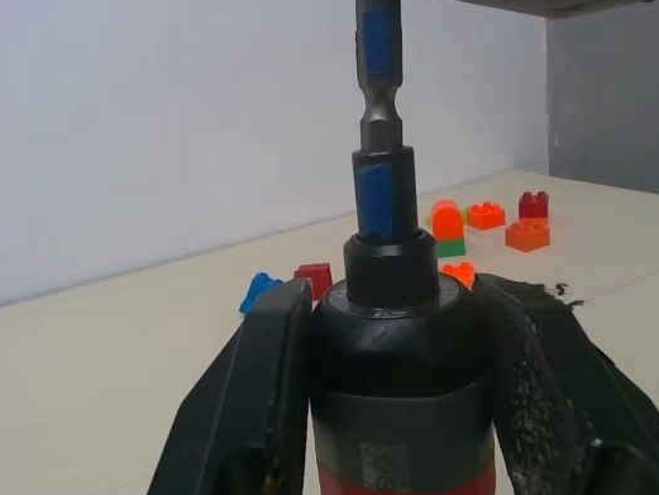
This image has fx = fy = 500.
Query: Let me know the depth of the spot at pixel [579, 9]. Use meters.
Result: 0.071
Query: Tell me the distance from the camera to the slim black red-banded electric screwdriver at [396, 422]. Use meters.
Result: 0.080
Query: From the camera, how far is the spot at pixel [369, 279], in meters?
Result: 0.086
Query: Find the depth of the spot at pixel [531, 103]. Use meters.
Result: 0.845
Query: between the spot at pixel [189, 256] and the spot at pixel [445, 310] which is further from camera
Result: spot at pixel [189, 256]
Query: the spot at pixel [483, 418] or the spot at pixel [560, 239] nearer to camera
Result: spot at pixel [483, 418]
